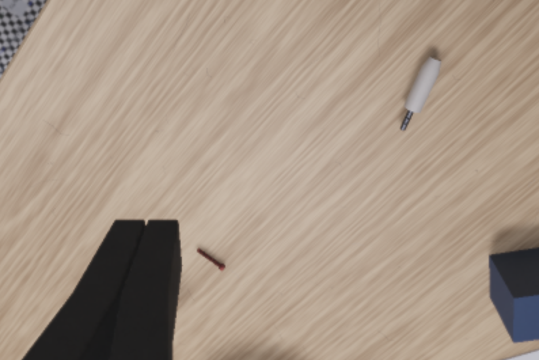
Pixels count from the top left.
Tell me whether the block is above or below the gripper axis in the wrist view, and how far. 13.1 centimeters down
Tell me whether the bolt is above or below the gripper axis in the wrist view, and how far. 13.6 centimeters down
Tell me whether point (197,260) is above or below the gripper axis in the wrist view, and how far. 13.9 centimeters down
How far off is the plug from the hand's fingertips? roughly 18.3 centimeters
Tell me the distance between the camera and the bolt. roughly 33.1 centimeters
